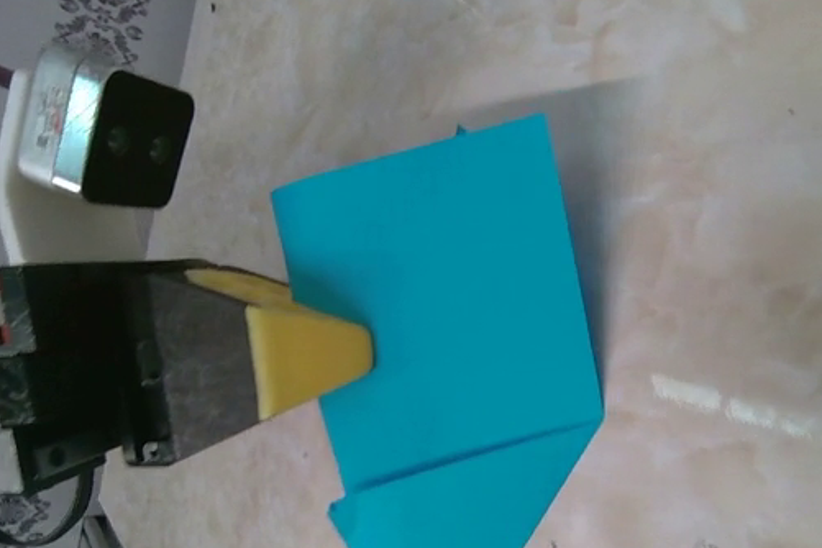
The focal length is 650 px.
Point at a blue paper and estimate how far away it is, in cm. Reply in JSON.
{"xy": [433, 245], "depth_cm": 19.4}
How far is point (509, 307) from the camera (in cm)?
19.3
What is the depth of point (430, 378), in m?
0.199
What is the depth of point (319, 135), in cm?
37.2
